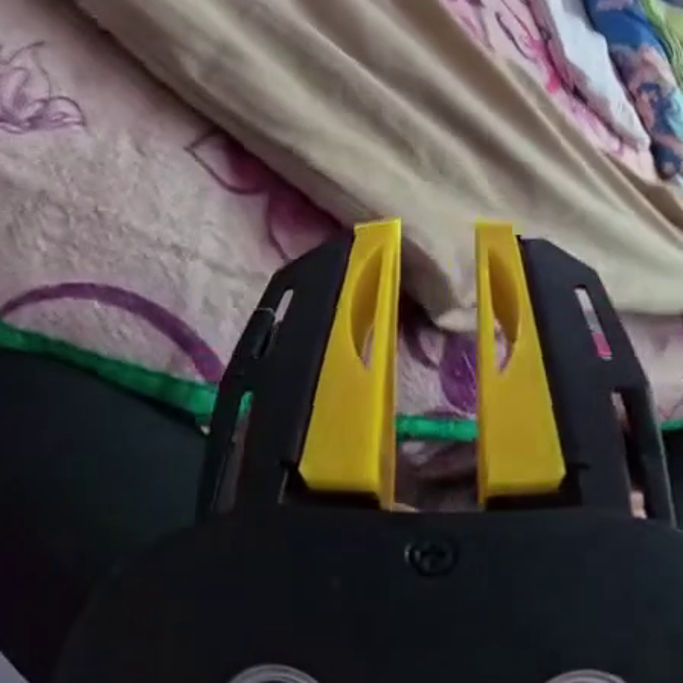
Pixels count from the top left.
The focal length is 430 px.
### Along the camera's optical axis, how much farther is the spot at pixel (432, 387) than the spot at pixel (137, 458)? Reply in plain English.
It's 0.119 m farther away.

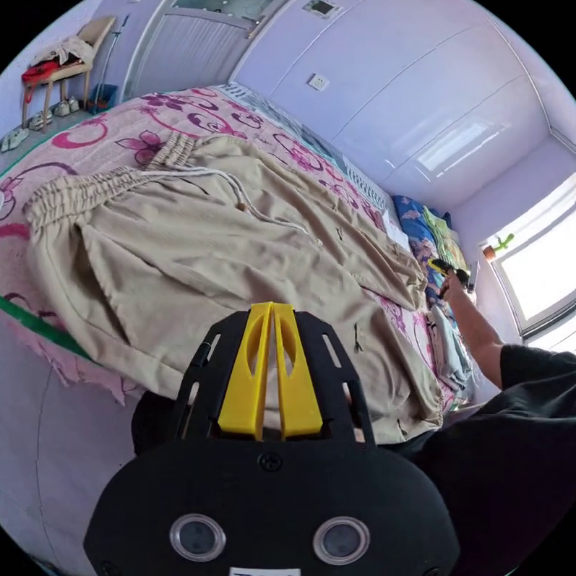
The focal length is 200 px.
### Along the camera's optical axis, how much farther is the spot at pixel (375, 151) than the spot at pixel (169, 267)? Reply in plain English.
It's 1.314 m farther away.

